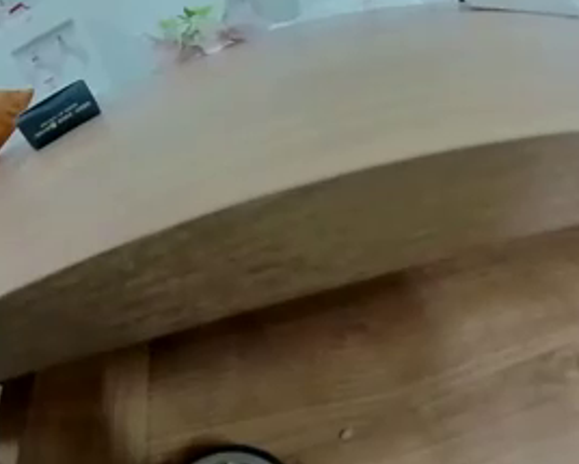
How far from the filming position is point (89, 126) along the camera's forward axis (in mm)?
155

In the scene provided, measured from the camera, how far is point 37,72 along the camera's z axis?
3.291 feet

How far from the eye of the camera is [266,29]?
305 millimetres

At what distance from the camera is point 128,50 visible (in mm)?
1376

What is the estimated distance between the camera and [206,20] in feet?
0.985

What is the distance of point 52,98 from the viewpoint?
0.146 metres

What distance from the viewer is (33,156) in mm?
156

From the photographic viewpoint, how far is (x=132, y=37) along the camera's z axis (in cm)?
136.2

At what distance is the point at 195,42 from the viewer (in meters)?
0.306
